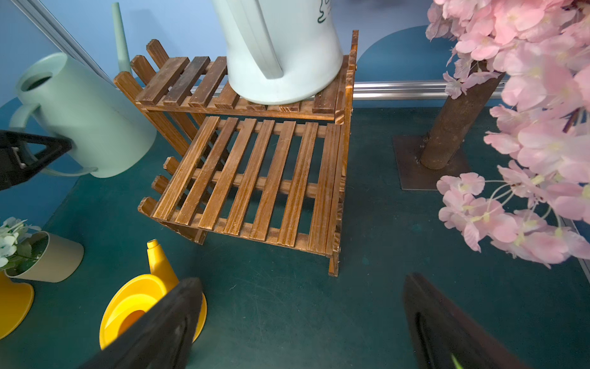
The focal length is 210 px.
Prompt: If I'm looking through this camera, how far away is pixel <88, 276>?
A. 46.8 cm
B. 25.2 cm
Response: A

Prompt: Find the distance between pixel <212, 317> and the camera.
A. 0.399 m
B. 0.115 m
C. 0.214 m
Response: A

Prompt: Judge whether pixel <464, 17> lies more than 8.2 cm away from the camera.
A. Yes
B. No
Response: A

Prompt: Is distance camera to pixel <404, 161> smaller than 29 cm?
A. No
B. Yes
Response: A

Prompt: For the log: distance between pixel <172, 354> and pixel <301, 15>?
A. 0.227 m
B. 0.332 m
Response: A

